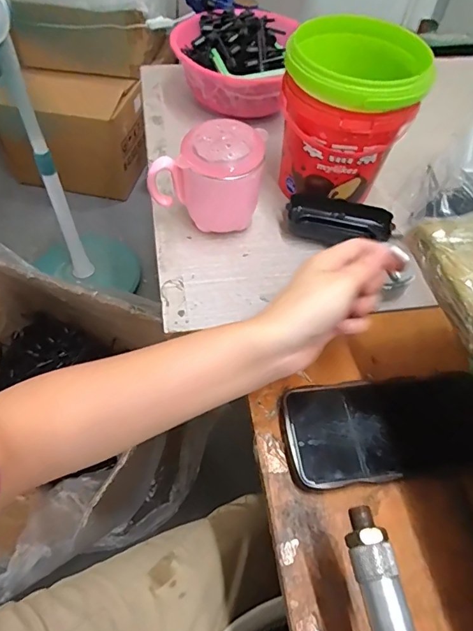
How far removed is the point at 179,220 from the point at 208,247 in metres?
0.048

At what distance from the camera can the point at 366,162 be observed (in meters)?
0.438

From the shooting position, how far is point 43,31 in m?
1.287

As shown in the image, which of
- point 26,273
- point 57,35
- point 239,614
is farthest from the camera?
point 57,35

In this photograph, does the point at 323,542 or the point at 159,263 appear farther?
the point at 159,263

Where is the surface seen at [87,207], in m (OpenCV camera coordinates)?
(-0.527, -0.381, 1.521)

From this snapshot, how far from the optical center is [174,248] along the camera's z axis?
45.3 centimetres

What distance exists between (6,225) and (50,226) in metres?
0.148

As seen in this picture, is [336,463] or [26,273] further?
[26,273]

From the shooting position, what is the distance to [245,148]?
39.6cm

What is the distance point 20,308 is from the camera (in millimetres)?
940

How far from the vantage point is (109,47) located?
138.1cm

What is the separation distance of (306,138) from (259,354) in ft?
0.847

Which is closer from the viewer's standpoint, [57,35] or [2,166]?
[57,35]

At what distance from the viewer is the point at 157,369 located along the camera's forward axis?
288 millimetres

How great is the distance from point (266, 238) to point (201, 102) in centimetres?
23.7

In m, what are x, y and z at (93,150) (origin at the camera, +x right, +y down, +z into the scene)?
(-0.452, -0.522, 1.365)

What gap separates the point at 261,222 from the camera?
48.0 centimetres

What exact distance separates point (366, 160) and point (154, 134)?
0.282 m

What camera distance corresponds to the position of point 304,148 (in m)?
0.440

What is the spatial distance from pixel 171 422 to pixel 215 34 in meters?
0.508

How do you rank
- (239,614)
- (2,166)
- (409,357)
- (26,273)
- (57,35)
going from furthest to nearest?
(2,166) → (57,35) → (26,273) → (239,614) → (409,357)

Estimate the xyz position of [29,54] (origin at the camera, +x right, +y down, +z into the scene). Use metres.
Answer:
(-0.636, -0.802, 1.328)
